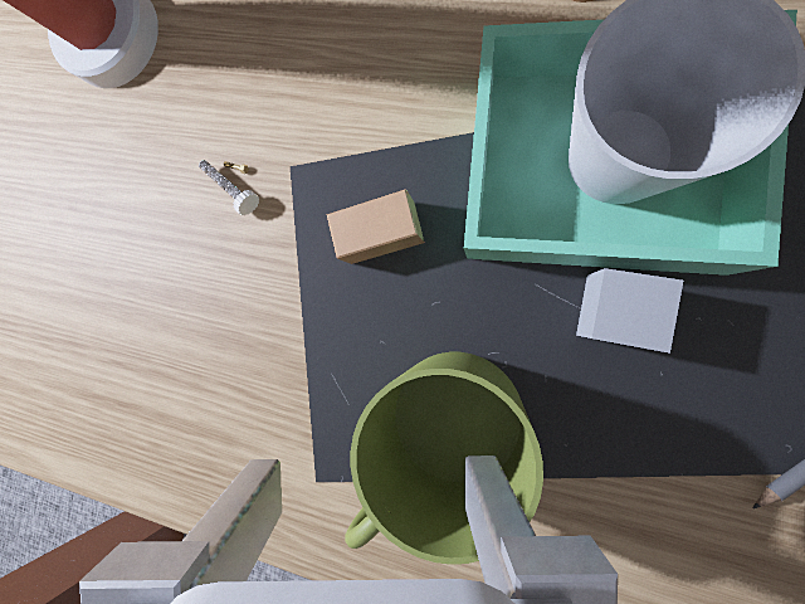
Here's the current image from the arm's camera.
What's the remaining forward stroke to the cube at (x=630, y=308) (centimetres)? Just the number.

6

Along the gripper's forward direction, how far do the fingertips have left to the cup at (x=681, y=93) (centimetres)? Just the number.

7

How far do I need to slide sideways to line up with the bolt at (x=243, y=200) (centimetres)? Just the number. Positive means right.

-11

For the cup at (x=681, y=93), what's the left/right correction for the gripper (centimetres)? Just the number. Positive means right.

17

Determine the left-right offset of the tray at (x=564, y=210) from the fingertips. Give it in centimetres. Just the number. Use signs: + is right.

12

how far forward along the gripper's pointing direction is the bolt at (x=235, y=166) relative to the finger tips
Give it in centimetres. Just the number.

16

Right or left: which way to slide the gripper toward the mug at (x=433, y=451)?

right

